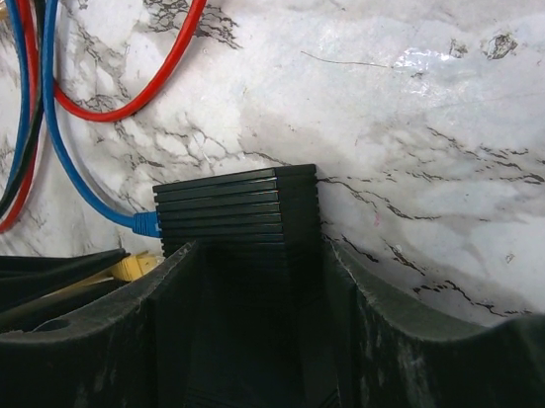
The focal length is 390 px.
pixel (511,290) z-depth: 118 millimetres
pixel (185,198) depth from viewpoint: 156 millimetres
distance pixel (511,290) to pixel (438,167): 44 millimetres
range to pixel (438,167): 127 millimetres
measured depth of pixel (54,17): 240 millimetres
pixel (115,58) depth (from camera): 218 millimetres
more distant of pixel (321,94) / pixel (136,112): pixel (136,112)
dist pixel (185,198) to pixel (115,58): 115 millimetres
